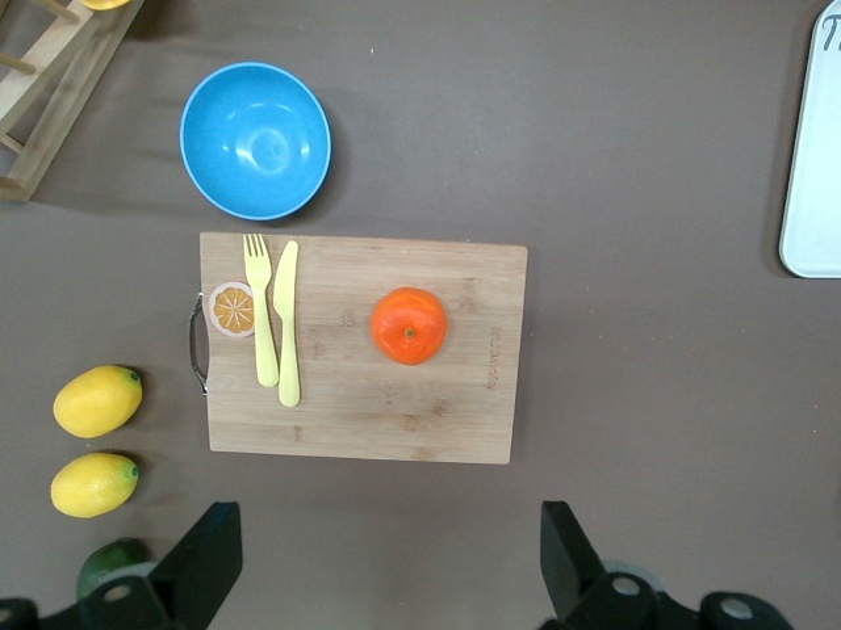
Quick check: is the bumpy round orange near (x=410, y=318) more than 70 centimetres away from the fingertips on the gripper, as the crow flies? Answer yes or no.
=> no
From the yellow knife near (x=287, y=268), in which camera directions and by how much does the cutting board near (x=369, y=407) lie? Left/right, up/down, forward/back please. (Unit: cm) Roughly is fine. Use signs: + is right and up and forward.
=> (+8, -15, +3)
